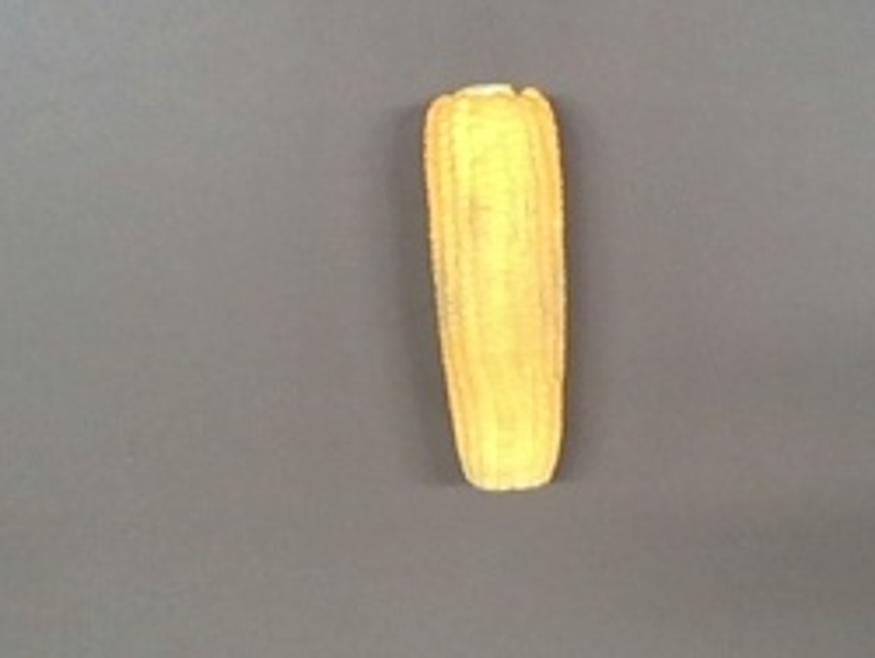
> Width of the corn please. (Unit: centimetres)
It measures about 4.9 cm.
> What's the overall length of the corn, in centimetres?
Roughly 15.4 cm at its longest.
> Say the depth of the corn. (Unit: centimetres)
Its depth is about 49.8 cm.
